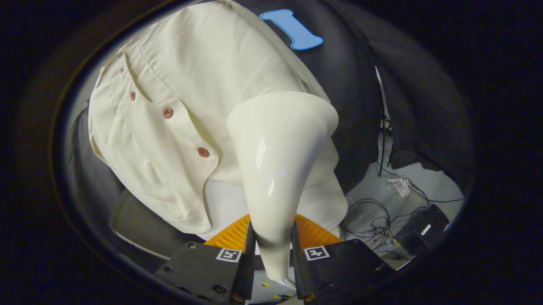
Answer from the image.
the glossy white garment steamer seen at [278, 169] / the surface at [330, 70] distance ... 0.600 metres
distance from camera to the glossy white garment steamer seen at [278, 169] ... 0.099 metres
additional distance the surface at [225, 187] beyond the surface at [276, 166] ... 0.093 metres
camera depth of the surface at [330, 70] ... 0.438 metres
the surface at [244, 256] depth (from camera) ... 0.065 metres
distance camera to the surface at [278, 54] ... 0.138 metres
